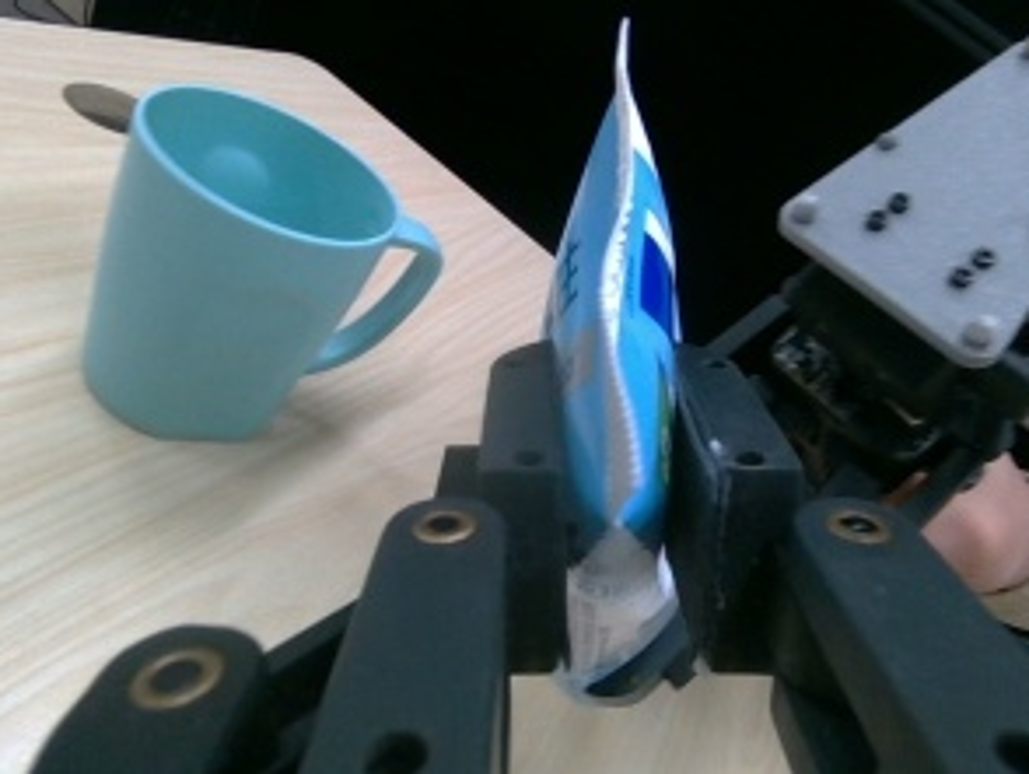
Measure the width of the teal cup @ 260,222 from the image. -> About 11.1 centimetres.
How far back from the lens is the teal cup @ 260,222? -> About 21.7 centimetres.
